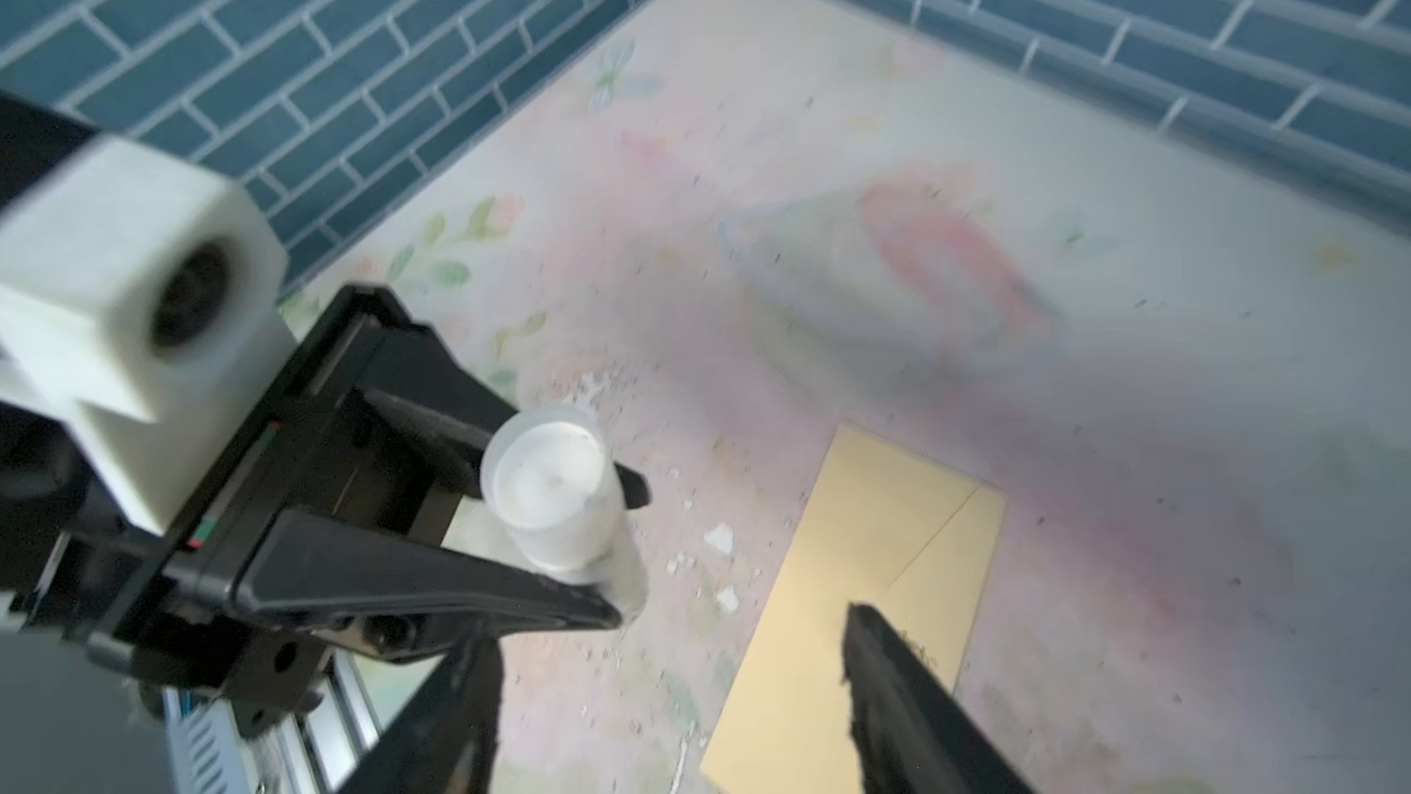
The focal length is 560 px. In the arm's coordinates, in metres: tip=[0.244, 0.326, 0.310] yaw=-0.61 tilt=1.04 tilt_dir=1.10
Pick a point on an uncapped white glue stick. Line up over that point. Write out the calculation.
Uncapped white glue stick: at (554, 487)
Going straight down, the gripper lands at: (769, 676)
Offset right in the image ≈ -0.021 m
Offset up in the image ≈ 0.025 m
Image right, in the arm's axes = (cos(yaw), sin(yaw)) = (cos(-0.61), sin(-0.61)) = (0.820, -0.573)
Image up, in the arm's axes = (-sin(yaw), cos(yaw)) = (0.573, 0.820)
Move = offset right × image right + offset up × image up = -0.021 × (0.820, -0.573) + 0.025 × (0.573, 0.820) = (-0.003, 0.033) m
Goal = tip + move = (0.244, 0.326) + (-0.003, 0.033) = (0.241, 0.359) m
Length of the move = √((-0.003)² + 0.033²) = 0.033 m
Lined up already (within 0.02 m)? 0.033 ≥ 0.02, so no
